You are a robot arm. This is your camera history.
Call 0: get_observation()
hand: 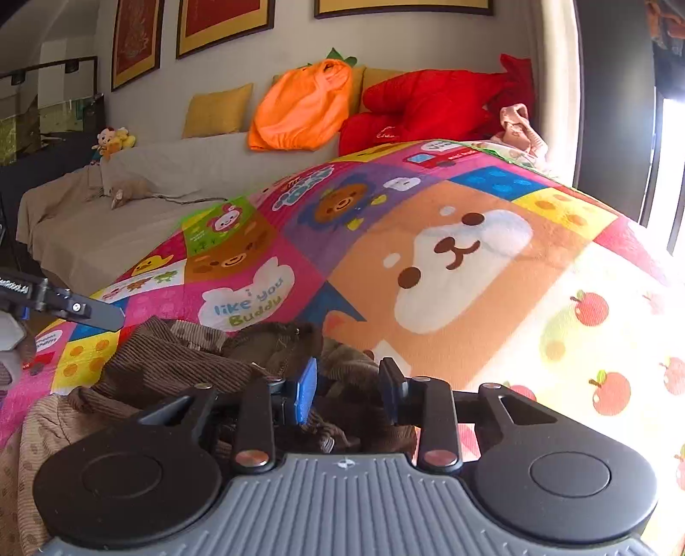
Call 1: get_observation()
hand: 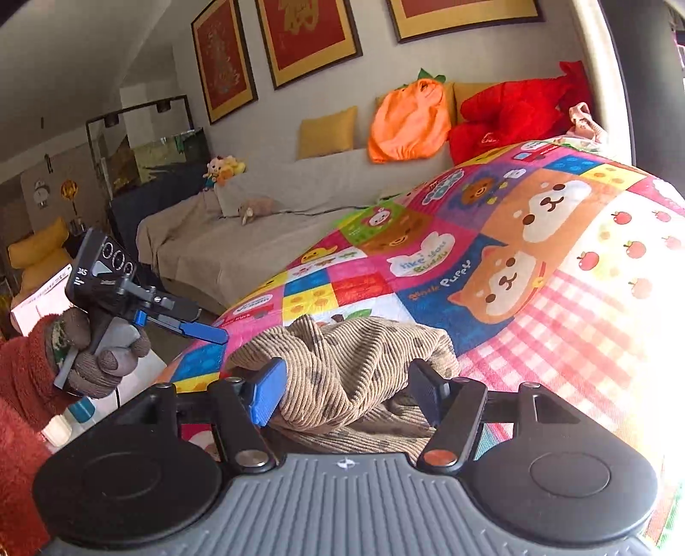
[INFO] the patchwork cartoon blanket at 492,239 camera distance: 48.7 centimetres
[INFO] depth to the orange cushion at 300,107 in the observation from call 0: 96.6 centimetres
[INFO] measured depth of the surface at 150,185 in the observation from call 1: 208.9 centimetres
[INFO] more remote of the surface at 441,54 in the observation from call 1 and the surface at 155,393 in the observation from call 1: the surface at 441,54 in the observation from call 1
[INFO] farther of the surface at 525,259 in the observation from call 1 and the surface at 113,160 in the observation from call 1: the surface at 113,160 in the observation from call 1
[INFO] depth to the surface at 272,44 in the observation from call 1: 156.8 centimetres
